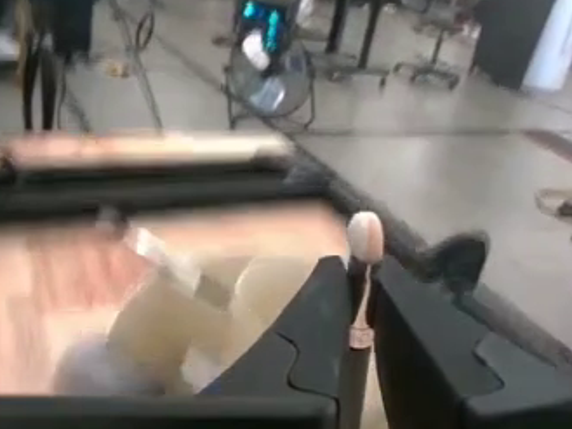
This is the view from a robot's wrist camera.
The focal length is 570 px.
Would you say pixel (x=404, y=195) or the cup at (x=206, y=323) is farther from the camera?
Pixel (x=404, y=195).
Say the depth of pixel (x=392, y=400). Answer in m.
0.087 m.
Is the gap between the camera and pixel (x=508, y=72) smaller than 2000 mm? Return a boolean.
False
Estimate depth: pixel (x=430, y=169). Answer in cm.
319.7 cm.
